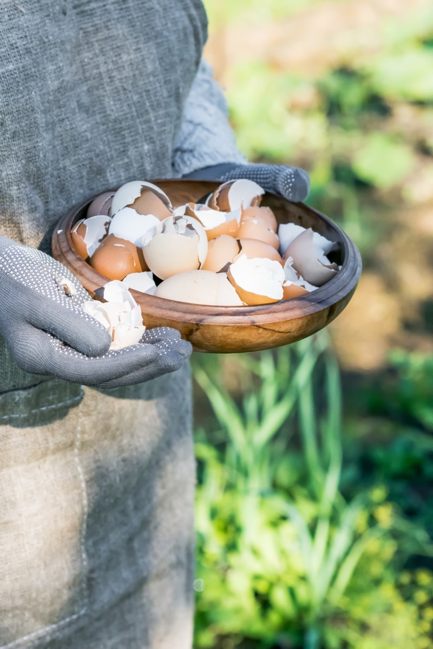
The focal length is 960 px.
Q: the depth at the white eggshell at (118, 315) (metres)?
A: Approx. 0.648 m
Q: Check the photo: how much farther is the gray work glove at (262, 176) than the wooden bowl at (231, 317) (metres)?
A: Approx. 0.162 m
Q: Which is more close to camera, the spot at pixel (139, 497) or the cracked eggshell half at (199, 289)?
A: The cracked eggshell half at (199, 289)
